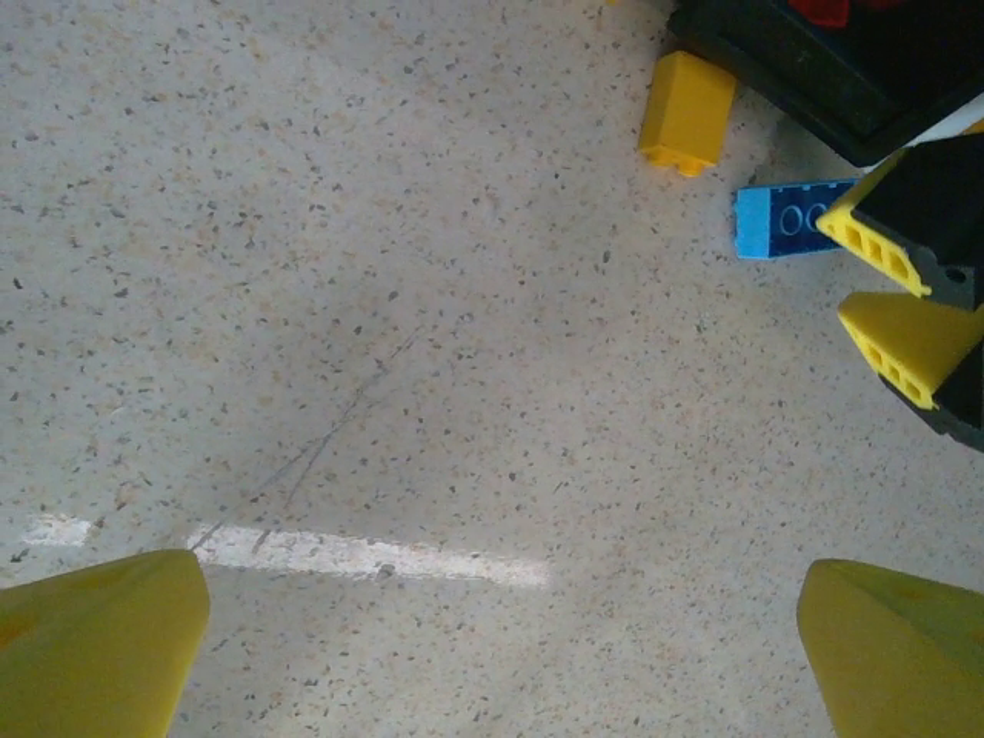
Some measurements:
(1) How wide must the gripper open to fit around the yellow lego at (692, 93)? (in cm)
Solution: Around 3.4 cm
(2) For this image, determine the depth of the blue lego at (777, 216). (in cm)
Solution: Around 26.2 cm
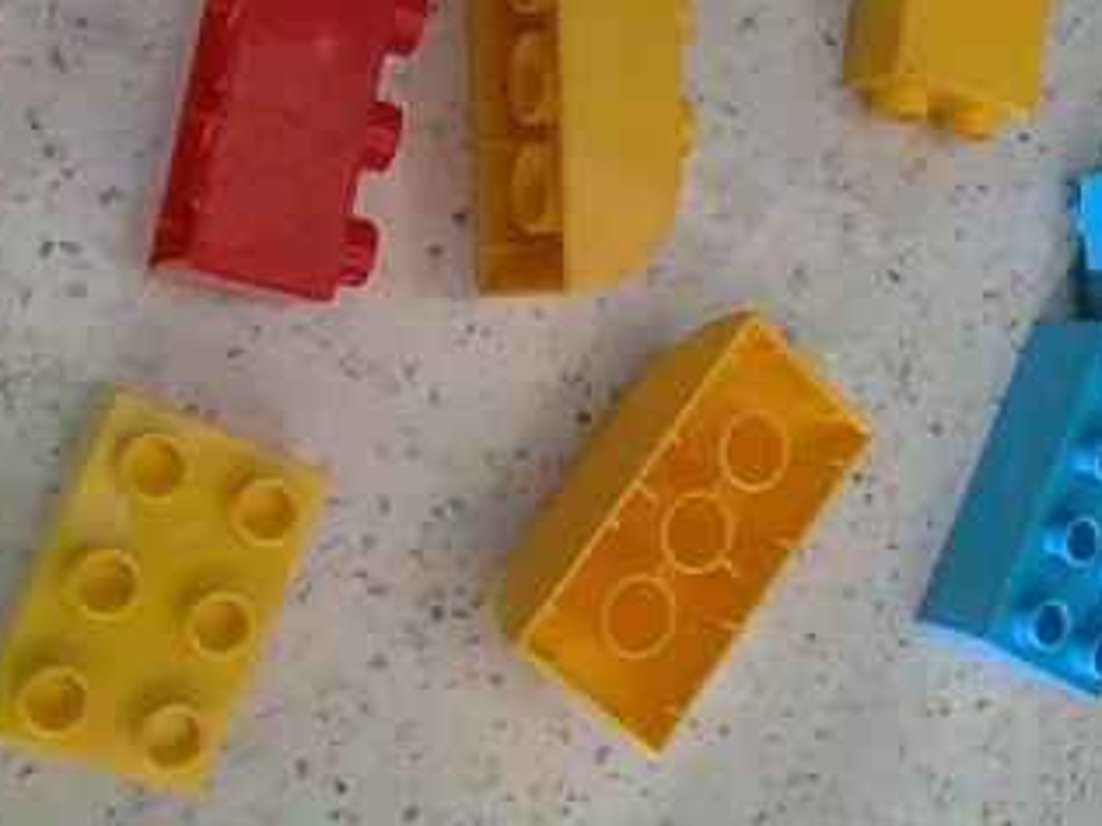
(3) How wide must the gripper open to fit around the yellow square brick at (124, 666)? (in cm)
Solution: Around 3.1 cm
(4) For this image, determine the depth of the yellow square brick at (124, 666). (in cm)
Solution: Around 17.8 cm
